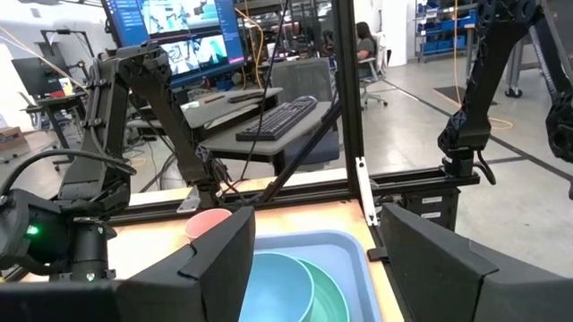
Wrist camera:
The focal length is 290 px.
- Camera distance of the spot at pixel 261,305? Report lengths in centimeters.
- Close to 41.4 centimeters.
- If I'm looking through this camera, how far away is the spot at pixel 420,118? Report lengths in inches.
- 147.4 inches, roughly.
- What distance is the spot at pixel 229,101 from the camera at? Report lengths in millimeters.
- That's 1352 millimeters.
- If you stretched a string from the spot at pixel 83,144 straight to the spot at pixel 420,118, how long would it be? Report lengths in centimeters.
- Just about 393.3 centimeters.
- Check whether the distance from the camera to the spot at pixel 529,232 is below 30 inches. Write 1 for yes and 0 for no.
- 0
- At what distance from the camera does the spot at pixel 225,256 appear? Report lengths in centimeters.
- The spot at pixel 225,256 sits about 7.3 centimeters away.
